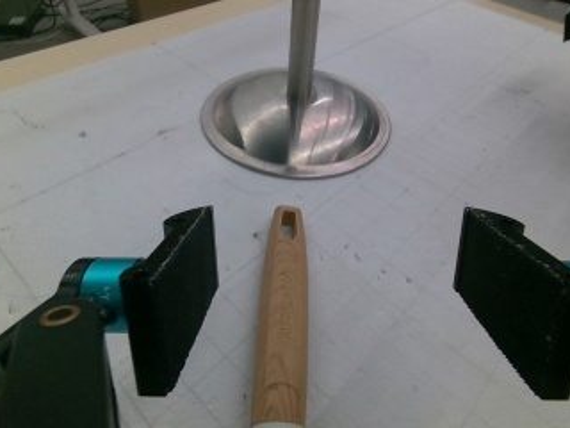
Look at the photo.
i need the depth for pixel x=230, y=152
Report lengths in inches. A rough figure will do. approximately 11 inches
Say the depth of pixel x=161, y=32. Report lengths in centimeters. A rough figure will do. approximately 41 centimeters
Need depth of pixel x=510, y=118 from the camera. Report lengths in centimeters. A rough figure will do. approximately 34 centimeters
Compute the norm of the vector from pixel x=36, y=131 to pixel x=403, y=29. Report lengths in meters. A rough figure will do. approximately 0.41 meters
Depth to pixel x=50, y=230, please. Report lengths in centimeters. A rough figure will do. approximately 22 centimeters
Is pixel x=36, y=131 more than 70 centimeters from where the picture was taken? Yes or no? no
